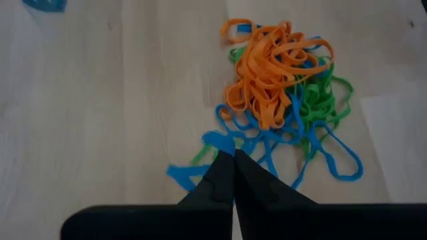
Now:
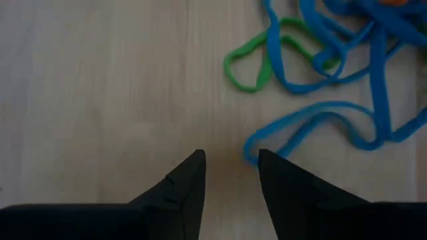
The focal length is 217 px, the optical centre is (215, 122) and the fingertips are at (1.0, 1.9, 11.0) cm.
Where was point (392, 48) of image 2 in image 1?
[273, 145]
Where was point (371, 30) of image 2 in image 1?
[262, 135]
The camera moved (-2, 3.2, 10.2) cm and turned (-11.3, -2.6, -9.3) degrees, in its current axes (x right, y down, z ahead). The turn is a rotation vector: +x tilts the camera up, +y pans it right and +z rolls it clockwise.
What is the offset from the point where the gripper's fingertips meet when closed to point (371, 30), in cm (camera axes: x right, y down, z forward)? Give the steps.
Match in image 1: (262, 135)
Lens distortion: small
Without the rotation = (262, 135) rotated by (11.3, 2.6, 9.3) degrees = (273, 100)
Shift in x = 273 - 371 = -98 px
Pixels from centre = 273 - 215 = 58 px
Depth = (focal length * move right - pixels from centre * move ahead) / shift = (217 * (-2) - 58 * 10.2) / (-98) = (-434 - 591.6) / (-98) = -1025.6 / (-98) = 10.5 cm
Right of the camera: about 7.7 cm
Down from the camera: about -4.5 cm
Offset = (right, down, depth) - fingertips = (7.7, -4.5, 10.5) - (1.0, 1.9, 11.0) = (6.7, -6.4, -0.5) cm
Is that point where the fingertips would close? no
